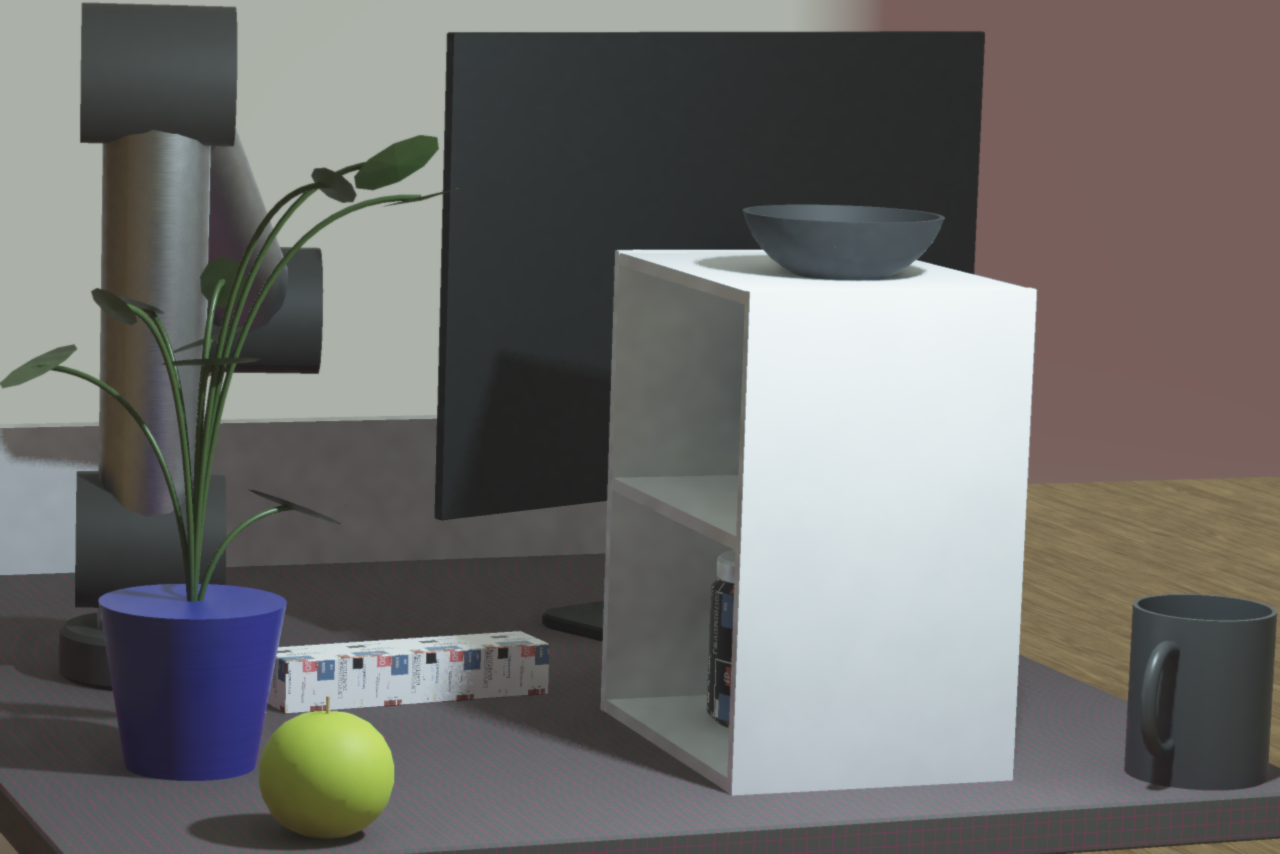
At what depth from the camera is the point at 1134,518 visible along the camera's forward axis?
725.2 cm

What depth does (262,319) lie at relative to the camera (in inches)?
106.26

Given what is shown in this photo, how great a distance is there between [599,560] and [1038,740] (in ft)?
2.239

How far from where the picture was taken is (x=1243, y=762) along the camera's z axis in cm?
234.6

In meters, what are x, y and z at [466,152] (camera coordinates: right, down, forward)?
(-0.119, -0.189, 2.582)

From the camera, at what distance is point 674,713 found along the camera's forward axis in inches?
97.28

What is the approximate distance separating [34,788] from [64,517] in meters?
0.708

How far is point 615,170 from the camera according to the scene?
8.793ft

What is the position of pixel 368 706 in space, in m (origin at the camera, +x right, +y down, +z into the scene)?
(-0.181, 0.186, 2.496)

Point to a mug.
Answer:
(1200,691)

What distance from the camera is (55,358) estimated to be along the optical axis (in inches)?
90.67

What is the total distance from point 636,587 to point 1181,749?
0.388 metres

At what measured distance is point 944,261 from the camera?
115.50 inches

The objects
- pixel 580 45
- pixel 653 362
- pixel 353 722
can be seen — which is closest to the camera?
pixel 353 722

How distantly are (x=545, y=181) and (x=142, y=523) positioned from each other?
0.377 metres

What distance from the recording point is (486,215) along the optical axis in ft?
8.535

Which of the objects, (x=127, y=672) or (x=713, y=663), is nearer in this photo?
(x=127, y=672)

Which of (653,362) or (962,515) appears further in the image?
(653,362)
